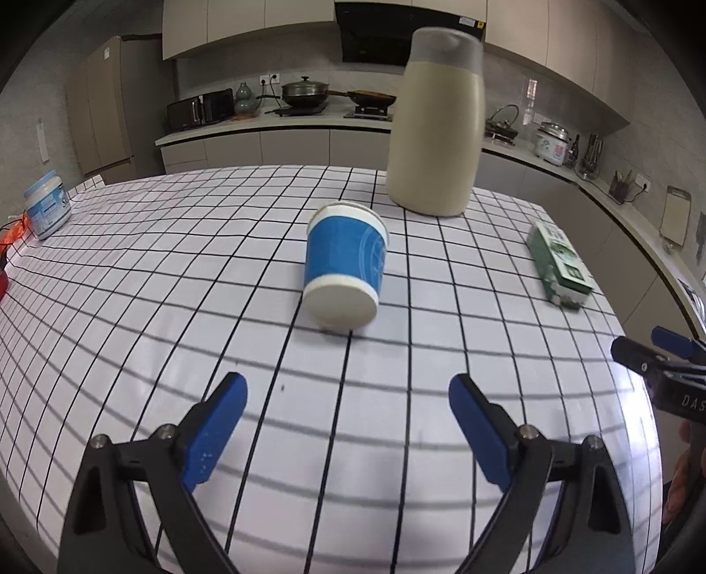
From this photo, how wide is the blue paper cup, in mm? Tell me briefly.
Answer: 55 millimetres
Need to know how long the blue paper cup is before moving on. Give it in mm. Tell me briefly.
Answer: About 101 millimetres.
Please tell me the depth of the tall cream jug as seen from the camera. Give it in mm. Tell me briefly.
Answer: About 255 millimetres.
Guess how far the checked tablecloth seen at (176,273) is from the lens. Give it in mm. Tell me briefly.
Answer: Somewhere near 242 millimetres.
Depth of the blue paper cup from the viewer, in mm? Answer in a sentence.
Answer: It's about 172 millimetres away.
